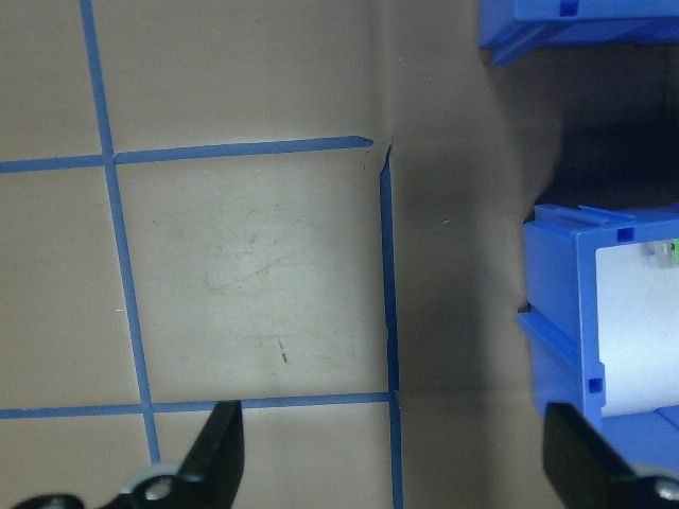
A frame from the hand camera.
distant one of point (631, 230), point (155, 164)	point (155, 164)
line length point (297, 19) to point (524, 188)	23.9 cm
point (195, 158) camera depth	42.9 cm
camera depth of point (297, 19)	40.5 cm
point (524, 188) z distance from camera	42.5 cm
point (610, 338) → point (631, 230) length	16.4 cm
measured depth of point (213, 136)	42.5 cm
